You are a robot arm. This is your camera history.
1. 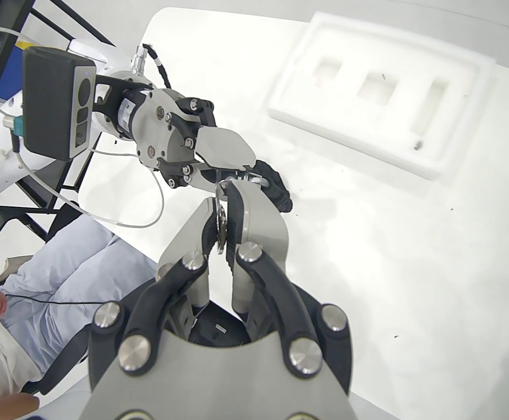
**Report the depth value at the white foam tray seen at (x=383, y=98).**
38.2 centimetres

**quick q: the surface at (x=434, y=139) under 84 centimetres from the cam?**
yes

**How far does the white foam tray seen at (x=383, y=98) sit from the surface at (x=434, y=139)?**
10.2 centimetres

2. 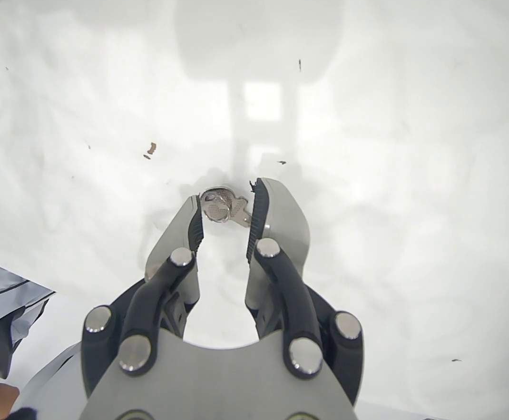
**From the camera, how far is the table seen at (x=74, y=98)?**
11.5 centimetres

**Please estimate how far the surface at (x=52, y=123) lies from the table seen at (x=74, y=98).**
2.7 centimetres

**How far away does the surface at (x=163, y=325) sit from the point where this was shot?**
6.8 centimetres

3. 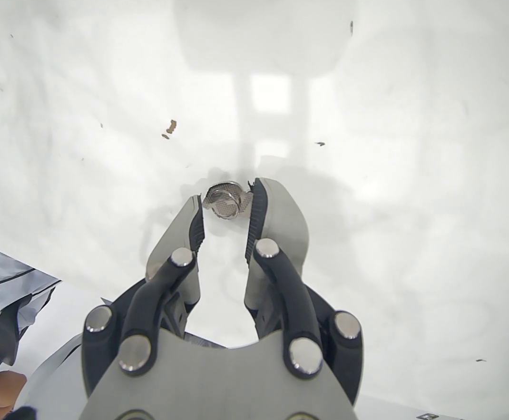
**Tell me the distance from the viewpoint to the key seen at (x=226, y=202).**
12.6 centimetres

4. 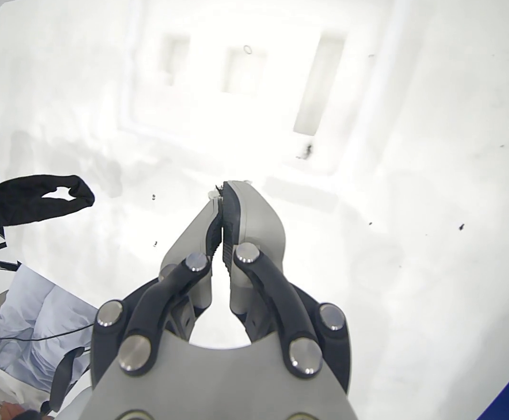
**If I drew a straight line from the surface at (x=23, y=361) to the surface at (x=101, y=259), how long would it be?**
59.5 centimetres

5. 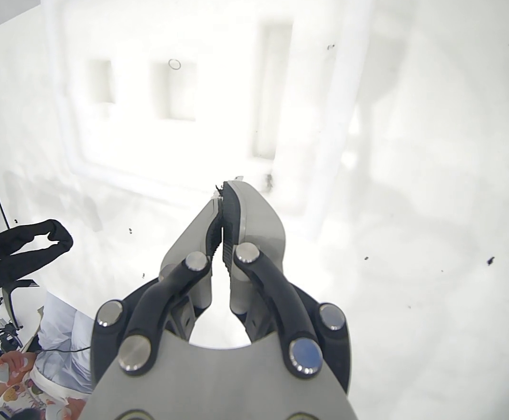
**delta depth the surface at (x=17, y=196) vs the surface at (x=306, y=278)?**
17.1 centimetres

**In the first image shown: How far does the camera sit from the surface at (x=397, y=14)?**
97.6 centimetres

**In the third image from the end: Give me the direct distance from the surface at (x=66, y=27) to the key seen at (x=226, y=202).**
11.9 centimetres

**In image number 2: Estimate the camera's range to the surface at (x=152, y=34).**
9.7 centimetres

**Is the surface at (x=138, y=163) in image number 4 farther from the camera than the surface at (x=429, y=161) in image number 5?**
yes

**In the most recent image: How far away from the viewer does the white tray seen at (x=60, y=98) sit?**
21.8 centimetres

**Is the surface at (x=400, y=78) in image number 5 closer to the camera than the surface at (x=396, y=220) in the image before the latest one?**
yes

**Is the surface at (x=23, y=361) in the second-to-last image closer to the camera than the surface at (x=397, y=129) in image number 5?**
no

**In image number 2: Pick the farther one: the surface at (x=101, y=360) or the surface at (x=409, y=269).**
the surface at (x=409, y=269)

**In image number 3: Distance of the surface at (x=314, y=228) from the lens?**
14.3 centimetres

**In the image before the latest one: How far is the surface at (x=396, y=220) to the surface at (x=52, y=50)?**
59.4 centimetres

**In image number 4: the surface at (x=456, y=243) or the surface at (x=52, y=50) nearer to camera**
the surface at (x=456, y=243)

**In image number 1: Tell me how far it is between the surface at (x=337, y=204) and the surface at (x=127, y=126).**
35.4 centimetres

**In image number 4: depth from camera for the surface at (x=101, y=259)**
41.7 centimetres

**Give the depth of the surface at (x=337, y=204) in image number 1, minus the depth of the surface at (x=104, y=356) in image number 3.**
36.3 centimetres

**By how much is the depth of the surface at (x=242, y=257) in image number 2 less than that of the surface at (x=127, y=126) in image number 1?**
4.4 centimetres

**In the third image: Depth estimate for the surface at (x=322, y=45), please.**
9.0 centimetres

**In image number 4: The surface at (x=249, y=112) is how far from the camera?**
25.0 centimetres

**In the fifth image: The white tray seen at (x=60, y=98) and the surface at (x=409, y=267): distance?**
39.3 centimetres

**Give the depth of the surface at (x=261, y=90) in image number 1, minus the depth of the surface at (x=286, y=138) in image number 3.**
35.2 centimetres

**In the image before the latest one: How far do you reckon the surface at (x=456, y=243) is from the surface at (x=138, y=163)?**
43.2 centimetres

